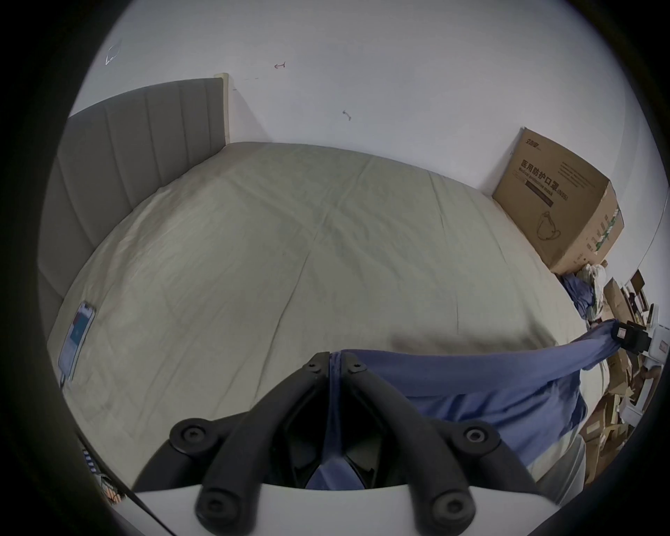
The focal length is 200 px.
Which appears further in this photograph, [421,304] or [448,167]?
[448,167]

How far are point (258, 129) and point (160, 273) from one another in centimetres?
87.1

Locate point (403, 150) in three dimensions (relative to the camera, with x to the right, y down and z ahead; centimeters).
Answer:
(33.0, -57.6, 81.5)

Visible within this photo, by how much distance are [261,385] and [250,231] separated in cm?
26.4

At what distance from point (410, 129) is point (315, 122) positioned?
17.45 inches

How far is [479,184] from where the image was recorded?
871 mm

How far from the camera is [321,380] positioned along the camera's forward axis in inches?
3.18

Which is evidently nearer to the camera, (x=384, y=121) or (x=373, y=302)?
(x=373, y=302)

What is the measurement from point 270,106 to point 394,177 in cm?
66.7

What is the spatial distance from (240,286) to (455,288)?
363 mm

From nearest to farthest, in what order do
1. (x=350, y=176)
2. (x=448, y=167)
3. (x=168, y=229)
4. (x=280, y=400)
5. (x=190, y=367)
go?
(x=280, y=400), (x=190, y=367), (x=168, y=229), (x=350, y=176), (x=448, y=167)

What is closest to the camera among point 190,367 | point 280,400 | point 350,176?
point 280,400

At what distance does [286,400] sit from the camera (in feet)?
0.21

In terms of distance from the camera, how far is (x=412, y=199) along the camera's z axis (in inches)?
21.21

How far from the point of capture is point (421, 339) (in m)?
0.25

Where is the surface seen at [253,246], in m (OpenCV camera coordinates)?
(-0.138, -0.037, 0.315)

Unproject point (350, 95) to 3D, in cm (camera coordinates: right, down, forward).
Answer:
(6.6, -75.8, 64.8)

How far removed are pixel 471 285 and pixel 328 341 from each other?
30.3cm

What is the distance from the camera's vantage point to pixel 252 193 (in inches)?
17.08

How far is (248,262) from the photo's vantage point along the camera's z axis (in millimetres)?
291

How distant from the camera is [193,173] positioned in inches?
19.86

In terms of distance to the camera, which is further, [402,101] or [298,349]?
[402,101]

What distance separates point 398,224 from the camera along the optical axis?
42.9cm
